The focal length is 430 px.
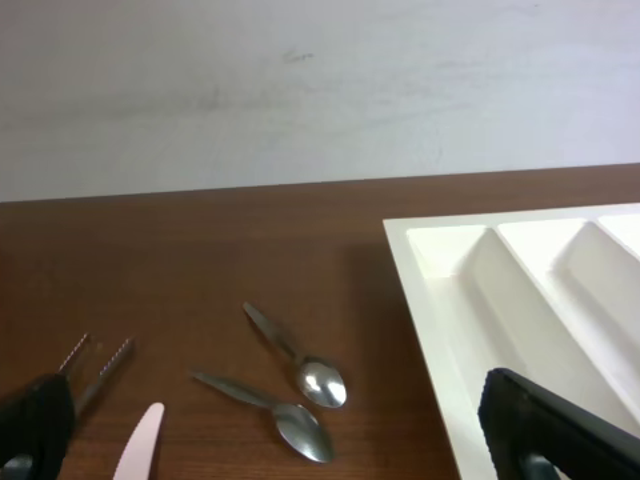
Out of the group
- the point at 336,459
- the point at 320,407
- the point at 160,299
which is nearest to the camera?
the point at 336,459

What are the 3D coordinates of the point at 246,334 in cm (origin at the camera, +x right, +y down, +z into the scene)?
(-6.2, 7.8, 35.4)

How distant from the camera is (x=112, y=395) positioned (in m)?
0.303

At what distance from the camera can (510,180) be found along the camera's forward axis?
0.585m

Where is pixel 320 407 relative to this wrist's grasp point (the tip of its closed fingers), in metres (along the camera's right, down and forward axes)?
(0.010, 0.078, 0.196)

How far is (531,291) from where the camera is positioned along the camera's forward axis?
1.050ft

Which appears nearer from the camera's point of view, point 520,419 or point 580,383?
point 520,419

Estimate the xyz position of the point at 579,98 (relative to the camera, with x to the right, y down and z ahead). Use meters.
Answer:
(0.321, -0.177, 0.566)

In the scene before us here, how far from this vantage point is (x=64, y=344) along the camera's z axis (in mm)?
351

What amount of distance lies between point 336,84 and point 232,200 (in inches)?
8.01

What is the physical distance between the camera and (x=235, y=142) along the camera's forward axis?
58.9 centimetres

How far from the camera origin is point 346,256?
448 mm

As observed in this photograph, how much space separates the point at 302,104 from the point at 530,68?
11.05 inches

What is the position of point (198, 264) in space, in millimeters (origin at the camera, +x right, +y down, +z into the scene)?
(-130, 26, 450)

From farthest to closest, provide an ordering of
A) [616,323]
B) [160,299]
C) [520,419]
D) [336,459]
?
[160,299]
[616,323]
[336,459]
[520,419]

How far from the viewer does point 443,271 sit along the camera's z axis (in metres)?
0.408

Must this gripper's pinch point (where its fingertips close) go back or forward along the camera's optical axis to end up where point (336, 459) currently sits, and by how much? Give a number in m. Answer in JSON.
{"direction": "forward", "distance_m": 0.164}

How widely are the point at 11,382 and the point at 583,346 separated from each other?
40.2 centimetres

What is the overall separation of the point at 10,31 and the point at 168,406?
52.6 centimetres

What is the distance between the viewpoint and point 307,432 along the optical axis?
0.269m

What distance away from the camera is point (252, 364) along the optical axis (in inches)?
12.84

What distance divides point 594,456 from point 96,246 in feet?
1.737

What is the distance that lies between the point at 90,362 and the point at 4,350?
0.288 ft

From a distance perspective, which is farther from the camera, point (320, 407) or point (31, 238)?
point (31, 238)

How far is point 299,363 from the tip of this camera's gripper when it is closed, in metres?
0.222

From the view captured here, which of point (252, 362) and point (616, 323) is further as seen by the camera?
point (616, 323)

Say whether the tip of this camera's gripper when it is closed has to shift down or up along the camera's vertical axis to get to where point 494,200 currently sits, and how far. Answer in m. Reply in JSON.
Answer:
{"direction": "up", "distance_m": 0.081}
